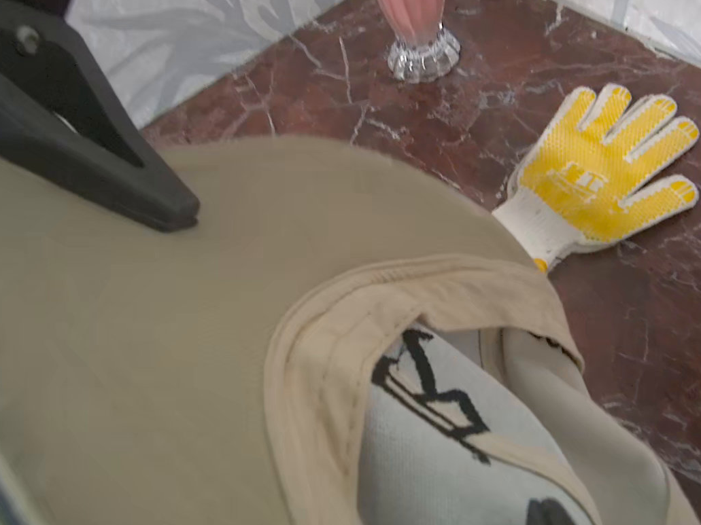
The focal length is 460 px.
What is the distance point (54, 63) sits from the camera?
0.15 meters

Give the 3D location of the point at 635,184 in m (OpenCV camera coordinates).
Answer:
(0.262, -0.067, 0.384)

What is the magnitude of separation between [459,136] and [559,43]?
0.588 feet

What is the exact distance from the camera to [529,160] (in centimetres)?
43.4

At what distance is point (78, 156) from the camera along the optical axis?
11.9 centimetres

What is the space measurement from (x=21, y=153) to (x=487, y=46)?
55.9 centimetres

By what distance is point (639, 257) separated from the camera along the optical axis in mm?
360

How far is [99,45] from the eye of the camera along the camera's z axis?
679 mm

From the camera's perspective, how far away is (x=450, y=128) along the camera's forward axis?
0.51 m

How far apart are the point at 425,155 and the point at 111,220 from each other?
416 mm

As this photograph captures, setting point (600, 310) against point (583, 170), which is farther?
point (583, 170)

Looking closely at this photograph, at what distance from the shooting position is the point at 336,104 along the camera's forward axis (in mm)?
590

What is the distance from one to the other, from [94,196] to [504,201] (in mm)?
381

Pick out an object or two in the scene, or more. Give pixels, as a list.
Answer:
- beige cap (102, 339)

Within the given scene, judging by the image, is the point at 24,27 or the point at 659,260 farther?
the point at 659,260

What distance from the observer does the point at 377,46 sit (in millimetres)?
627

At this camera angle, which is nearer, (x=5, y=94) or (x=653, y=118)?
(x=5, y=94)

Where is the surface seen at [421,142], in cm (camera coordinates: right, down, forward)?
(8.3, -12.7, 51.0)
